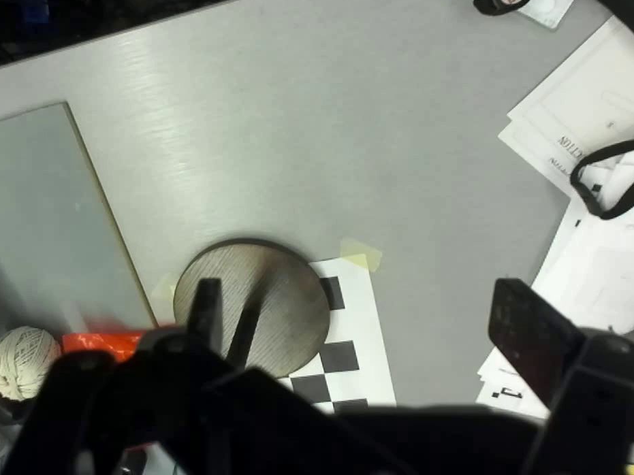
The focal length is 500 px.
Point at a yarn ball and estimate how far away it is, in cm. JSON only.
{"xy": [20, 356], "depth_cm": 54.5}
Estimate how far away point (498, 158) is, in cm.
44.3
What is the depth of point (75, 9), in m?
1.133
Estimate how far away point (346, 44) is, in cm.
42.3
